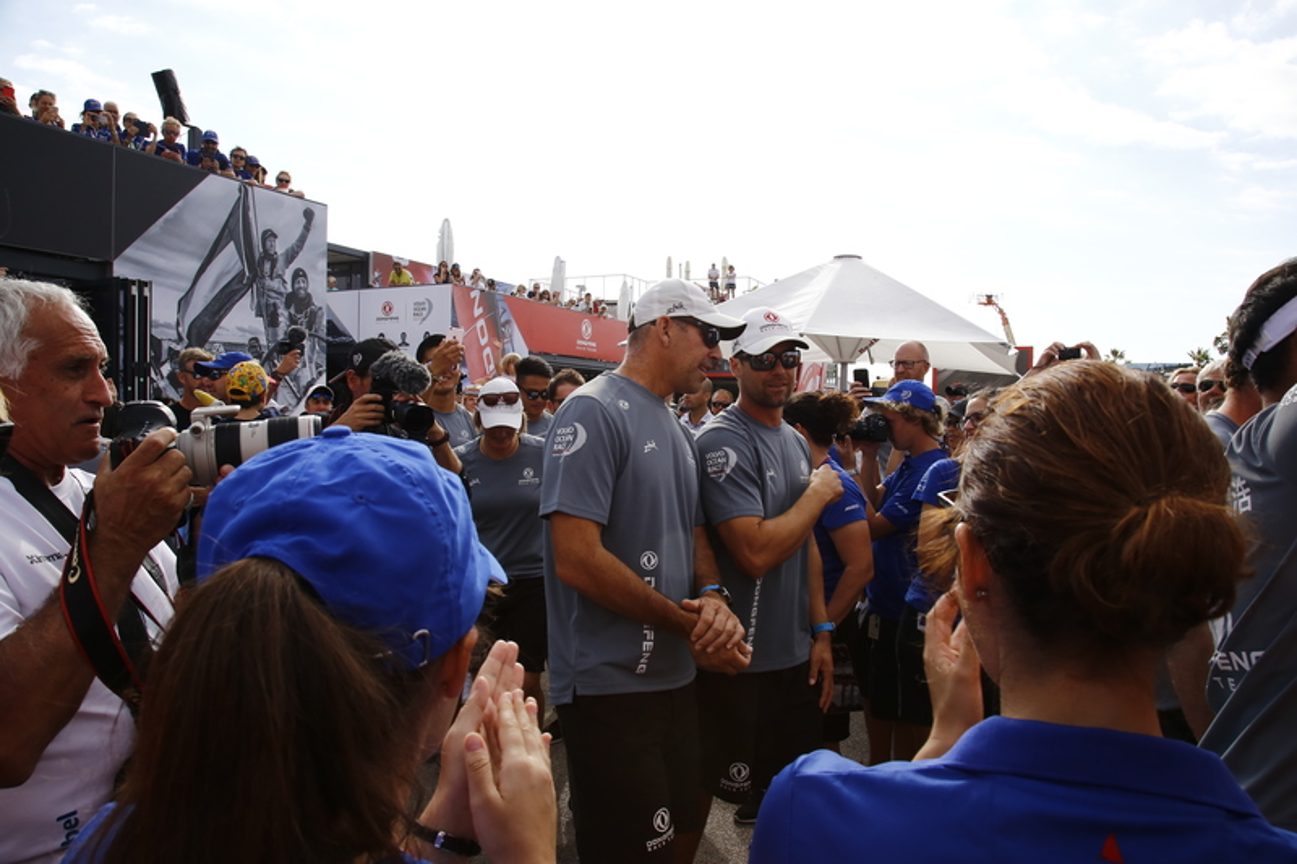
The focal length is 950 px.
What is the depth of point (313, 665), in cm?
77.0
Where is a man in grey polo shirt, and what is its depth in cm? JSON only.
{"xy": [633, 587], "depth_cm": 173.6}
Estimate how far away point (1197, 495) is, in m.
0.841
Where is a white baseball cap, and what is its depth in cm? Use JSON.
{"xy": [683, 307], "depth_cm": 197.2}
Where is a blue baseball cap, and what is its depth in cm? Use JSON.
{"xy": [360, 537], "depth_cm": 81.9}
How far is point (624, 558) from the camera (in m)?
1.809
